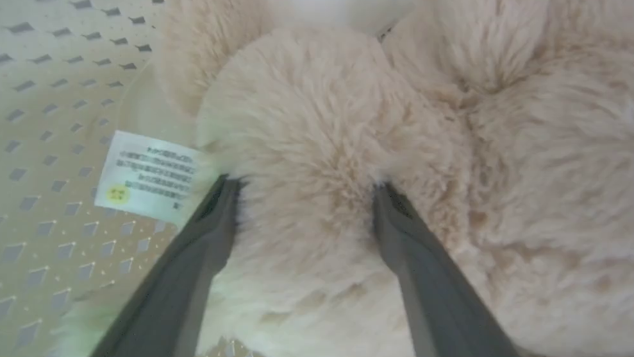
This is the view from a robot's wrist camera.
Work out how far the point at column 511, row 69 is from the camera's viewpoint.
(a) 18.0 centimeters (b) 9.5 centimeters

b

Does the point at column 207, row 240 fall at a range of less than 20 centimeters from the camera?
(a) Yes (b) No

a

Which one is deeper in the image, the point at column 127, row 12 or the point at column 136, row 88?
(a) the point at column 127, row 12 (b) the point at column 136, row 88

b

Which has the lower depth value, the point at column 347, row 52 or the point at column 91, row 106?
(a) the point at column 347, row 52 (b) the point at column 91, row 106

a

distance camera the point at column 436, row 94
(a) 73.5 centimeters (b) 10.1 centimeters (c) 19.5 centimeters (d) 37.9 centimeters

b

